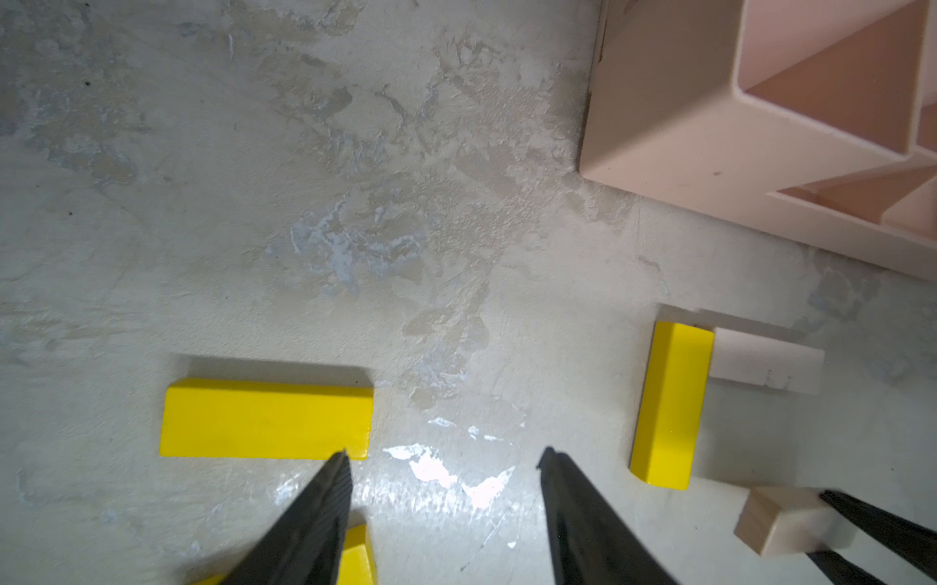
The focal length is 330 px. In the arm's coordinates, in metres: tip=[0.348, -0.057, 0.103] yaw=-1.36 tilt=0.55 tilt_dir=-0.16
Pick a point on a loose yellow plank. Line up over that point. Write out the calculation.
Loose yellow plank: pixel (266, 420)
Where the gripper would land: (423, 390)
Gap right in the image ≈ -0.075 m
Gap up in the image ≈ -0.005 m
Image right, in the arm's axes = (cos(yaw), sin(yaw)) = (cos(-1.36), sin(-1.36)) = (0.209, -0.978)
Image up, in the arm's axes = (-sin(yaw), cos(yaw)) = (0.978, 0.209)
Move = gap right × image right + gap up × image up = -0.075 × (0.209, -0.978) + (-0.005) × (0.978, 0.209) = (-0.021, 0.072) m
New position = tip + move = (0.348, -0.057) + (-0.021, 0.072) = (0.327, 0.015) m
Distance to move = √((-0.021)² + 0.072²) = 0.075 m
Lined up to begin with (within 0.02 m)? 0.075 ≥ 0.02, so no
